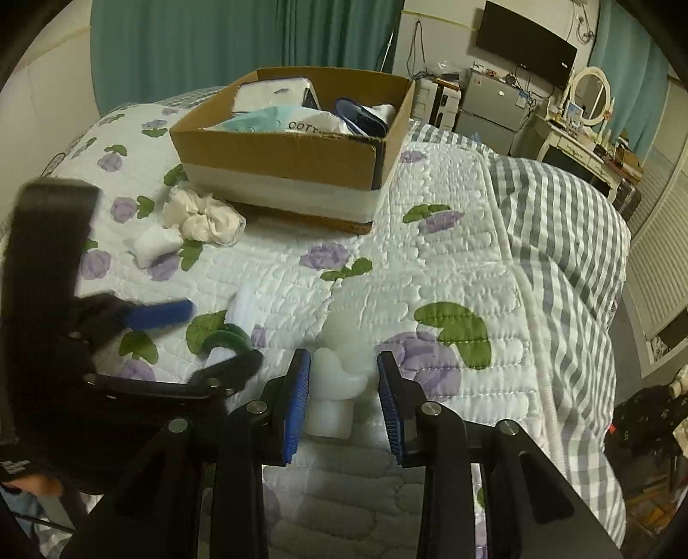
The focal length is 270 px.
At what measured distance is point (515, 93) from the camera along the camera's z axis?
102.0cm

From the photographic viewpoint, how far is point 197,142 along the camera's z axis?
192 millimetres

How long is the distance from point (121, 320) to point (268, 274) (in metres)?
0.130

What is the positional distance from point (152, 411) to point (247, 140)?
0.199 meters

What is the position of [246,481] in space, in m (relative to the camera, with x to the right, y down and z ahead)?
(-0.023, 0.046, 0.048)

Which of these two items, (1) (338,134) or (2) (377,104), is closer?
(1) (338,134)

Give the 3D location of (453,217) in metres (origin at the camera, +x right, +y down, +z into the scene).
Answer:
(0.103, -0.066, 0.228)

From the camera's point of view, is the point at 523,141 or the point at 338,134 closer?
the point at 338,134

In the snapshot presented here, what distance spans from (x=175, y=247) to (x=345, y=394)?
8.42 inches

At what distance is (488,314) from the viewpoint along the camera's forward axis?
0.434 ft

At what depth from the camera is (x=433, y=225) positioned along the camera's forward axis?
233 mm

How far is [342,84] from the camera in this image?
26.9 centimetres

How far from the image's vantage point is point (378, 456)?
0.331 feet

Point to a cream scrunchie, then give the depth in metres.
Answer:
[202,222], 0.227 metres

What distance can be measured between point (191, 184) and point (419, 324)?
0.901ft

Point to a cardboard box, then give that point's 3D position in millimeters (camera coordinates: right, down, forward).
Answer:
(301, 168), at (-34, -97, 198)

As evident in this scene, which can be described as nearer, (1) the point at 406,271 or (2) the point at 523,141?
(1) the point at 406,271

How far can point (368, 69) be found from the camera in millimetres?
1534

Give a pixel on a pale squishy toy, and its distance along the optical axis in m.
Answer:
[340,383], 0.109 m

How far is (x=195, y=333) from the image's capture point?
0.184 m
